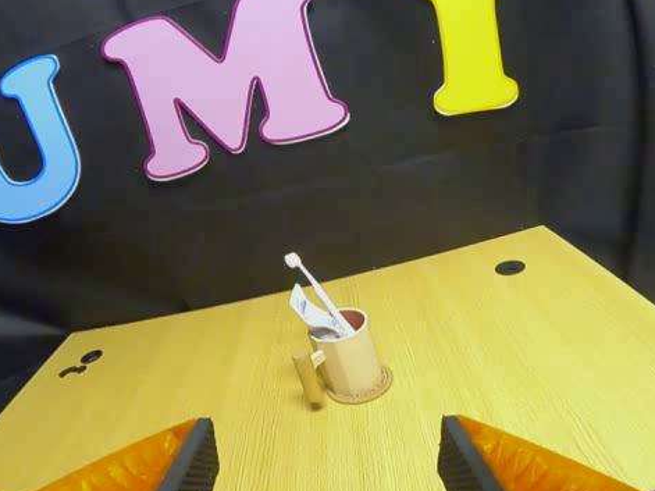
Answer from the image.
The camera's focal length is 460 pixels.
[request] how far pixel <458, 295> from the wooden desktop at <639, 388>
Use a full sentence.
[reply] From pixel <458, 295> to the wooden desktop at <639, 388> it is 35.1 cm.
[request] Compare pixel <306, 0> with the wooden desktop at <639, 388>: which one is closer to the camera? Use a full sentence.
[reply] Comparing how far pixel <306, 0> and the wooden desktop at <639, 388> are from the camera, the nearer is the wooden desktop at <639, 388>.
[request] Need depth of the round brown coaster at <365, 392> from the camera. Use a full sentence.
[reply] From where the picture was taken, the round brown coaster at <365, 392> is about 53.6 cm away.
[request] which is deeper pixel <644, 394> or pixel <79, 337>
Use a full sentence.
[reply] When pixel <644, 394> and pixel <79, 337> are compared by camera distance, the farther is pixel <79, 337>.
[request] Between pixel <78, 438> and pixel <91, 481>, which is further from where the shot was taken? Use a full sentence.
[reply] Out of pixel <91, 481> and pixel <78, 438>, the one further from the camera is pixel <78, 438>.
[request] Report the depth value at pixel <458, 295>. Use a full sentence.
[reply] In camera coordinates, pixel <458, 295> has a depth of 69.5 cm.
[request] please estimate depth for pixel <189, 105>
Use a full sentence.
[reply] The camera's distance to pixel <189, 105> comes out to 65.3 cm.
